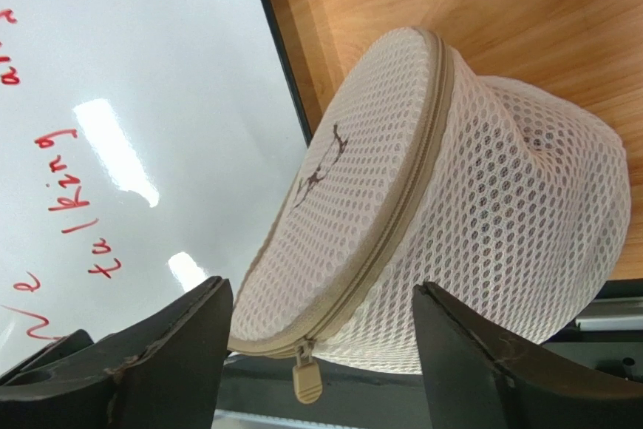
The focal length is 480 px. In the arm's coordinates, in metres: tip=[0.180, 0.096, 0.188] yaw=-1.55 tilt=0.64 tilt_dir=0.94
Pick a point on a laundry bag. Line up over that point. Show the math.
Laundry bag: at (460, 191)
Spot straight below the gripper: (335, 268)
Gap right in the image ~ 0.030 m
Gap up in the image ~ 0.023 m
Image right, in the arm's axes = (cos(yaw), sin(yaw)) = (cos(-1.55), sin(-1.55)) = (0.021, -1.000)
Image up, in the arm's axes = (-sin(yaw), cos(yaw)) = (1.000, 0.021)
Move = gap right * image right + gap up * image up = 0.030 * (0.021, -1.000) + 0.023 * (1.000, 0.021) = (0.024, -0.030) m
New position = tip + move = (0.180, 0.096) + (0.024, -0.030) = (0.204, 0.066) m
Length of the move = sqrt(0.024**2 + (-0.030)**2) = 0.038 m
Already lined up (within 0.02 m)? 0.038 >= 0.02, so no
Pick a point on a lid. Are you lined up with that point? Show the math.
Lid: at (358, 186)
Spot straight below the gripper: (335, 268)
Gap right in the image ~ -0.006 m (measured in the arm's xy plane; from this camera angle, the point appears right of the landing spot)
Gap up in the image ~ 0.018 m
Image right, in the arm's axes = (cos(yaw), sin(yaw)) = (cos(-1.55), sin(-1.55)) = (0.021, -1.000)
Image up, in the arm's axes = (-sin(yaw), cos(yaw)) = (1.000, 0.021)
Move = gap right * image right + gap up * image up = -0.006 * (0.021, -1.000) + 0.018 * (1.000, 0.021) = (0.018, 0.006) m
New position = tip + move = (0.180, 0.096) + (0.018, 0.006) = (0.198, 0.102) m
Length of the move = sqrt(0.018**2 + 0.006**2) = 0.019 m
Lined up (within 0.02 m)? 0.019 < 0.02, so yes
